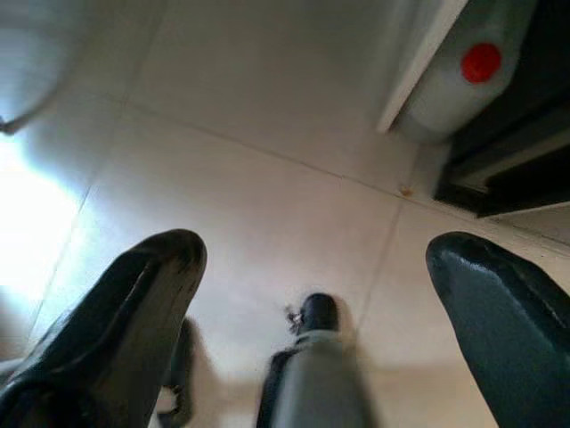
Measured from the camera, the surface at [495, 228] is 63.8 centimeters away.
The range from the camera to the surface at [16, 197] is 72.2 centimeters.
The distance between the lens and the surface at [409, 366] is 62.8 centimeters.
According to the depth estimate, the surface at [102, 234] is 69.5 centimeters from the camera.
